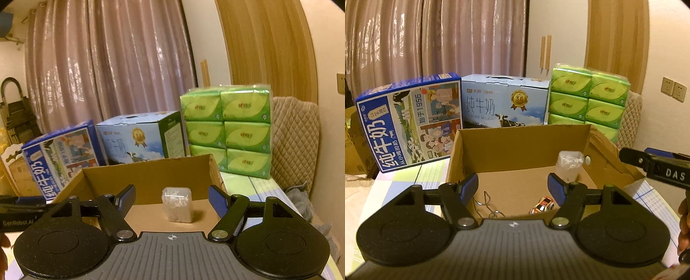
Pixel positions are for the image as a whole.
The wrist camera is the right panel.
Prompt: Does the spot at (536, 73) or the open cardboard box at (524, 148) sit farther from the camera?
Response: the spot at (536, 73)

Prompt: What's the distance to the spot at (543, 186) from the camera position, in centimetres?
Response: 36.8 centimetres

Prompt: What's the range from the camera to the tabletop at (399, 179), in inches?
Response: 13.3 inches

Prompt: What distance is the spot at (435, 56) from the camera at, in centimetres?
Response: 106.1 centimetres

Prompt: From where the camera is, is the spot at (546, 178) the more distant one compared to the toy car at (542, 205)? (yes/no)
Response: yes

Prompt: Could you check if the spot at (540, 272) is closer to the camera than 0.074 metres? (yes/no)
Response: yes

